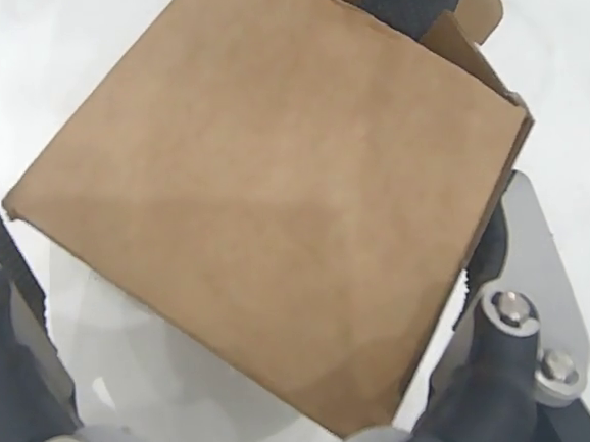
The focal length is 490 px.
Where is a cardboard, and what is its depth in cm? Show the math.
Location: (285, 174)
Edge pixels: (132, 47), (460, 269)
Span in the image = √((460 - 132)² + (269 - 47)²) = 396 px
Actual span ≈ 8.1 cm
Depth = focal length × actual span / span in the image = 490 × 8.1 / 396 = 10.0 cm
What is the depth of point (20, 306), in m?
0.079
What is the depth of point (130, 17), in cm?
19.6
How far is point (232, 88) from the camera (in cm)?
10.1
